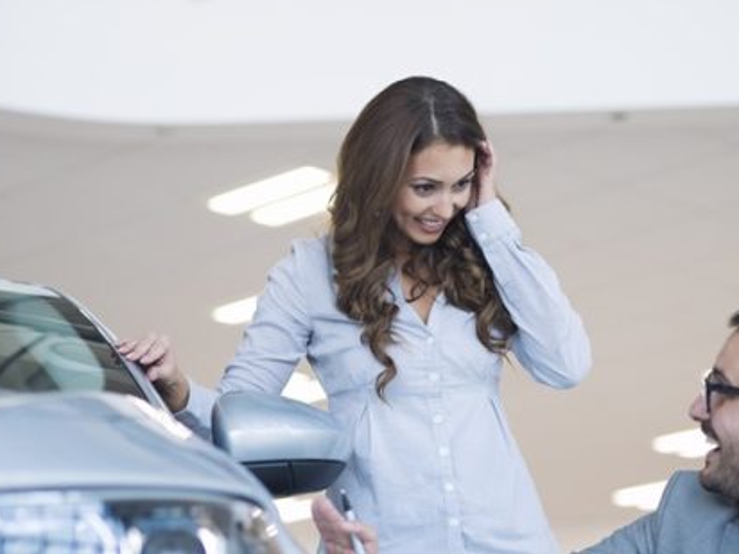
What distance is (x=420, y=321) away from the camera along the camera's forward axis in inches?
108

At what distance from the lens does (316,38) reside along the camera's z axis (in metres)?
7.09

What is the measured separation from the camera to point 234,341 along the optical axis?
10316 millimetres

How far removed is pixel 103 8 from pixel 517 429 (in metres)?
6.00

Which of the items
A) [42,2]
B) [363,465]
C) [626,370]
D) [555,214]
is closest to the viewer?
[363,465]

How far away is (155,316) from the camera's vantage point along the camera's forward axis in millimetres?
9900

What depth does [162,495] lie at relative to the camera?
1.40 metres

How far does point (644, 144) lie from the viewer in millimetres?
7467

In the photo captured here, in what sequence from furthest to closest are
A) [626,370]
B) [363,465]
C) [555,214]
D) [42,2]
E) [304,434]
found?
[626,370]
[555,214]
[42,2]
[363,465]
[304,434]

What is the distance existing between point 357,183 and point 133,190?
204 inches

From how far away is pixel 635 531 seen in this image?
248 centimetres

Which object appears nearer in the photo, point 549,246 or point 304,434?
point 304,434

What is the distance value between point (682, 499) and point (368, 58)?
4815mm

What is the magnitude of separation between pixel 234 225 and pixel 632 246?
1934mm

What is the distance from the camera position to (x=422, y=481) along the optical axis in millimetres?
2626

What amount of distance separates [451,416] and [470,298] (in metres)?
0.19

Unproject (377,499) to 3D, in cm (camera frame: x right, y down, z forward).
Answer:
(1, 32, 263)

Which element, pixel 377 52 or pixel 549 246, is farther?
pixel 549 246

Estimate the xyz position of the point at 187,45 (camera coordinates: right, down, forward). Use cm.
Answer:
(-69, -87, 704)

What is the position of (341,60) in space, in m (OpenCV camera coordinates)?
(-0.11, -0.82, 7.08)

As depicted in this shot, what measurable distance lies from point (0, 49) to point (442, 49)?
5.45ft

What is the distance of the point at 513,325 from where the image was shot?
2775 millimetres

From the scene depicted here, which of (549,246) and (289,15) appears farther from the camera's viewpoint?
(549,246)
